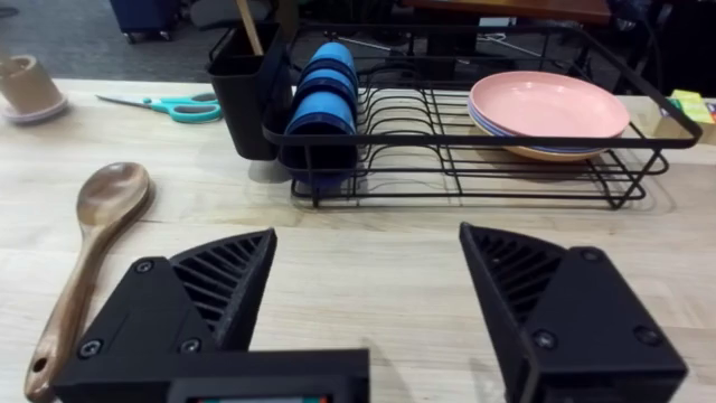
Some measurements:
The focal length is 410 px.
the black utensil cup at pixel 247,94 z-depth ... 381 mm
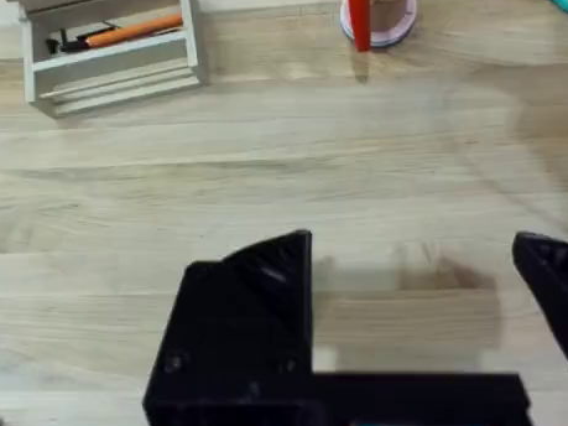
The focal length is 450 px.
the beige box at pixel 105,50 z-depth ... 492 mm
